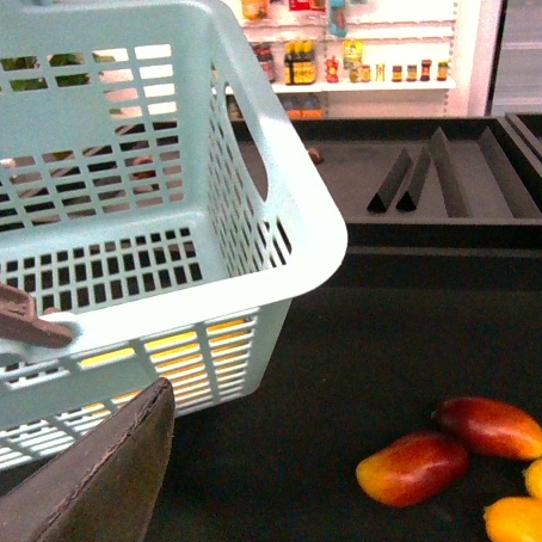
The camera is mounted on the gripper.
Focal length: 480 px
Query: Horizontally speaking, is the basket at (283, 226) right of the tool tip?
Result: No
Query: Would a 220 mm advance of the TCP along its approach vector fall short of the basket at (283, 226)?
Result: No
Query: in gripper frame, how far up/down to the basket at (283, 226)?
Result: Down 27 mm
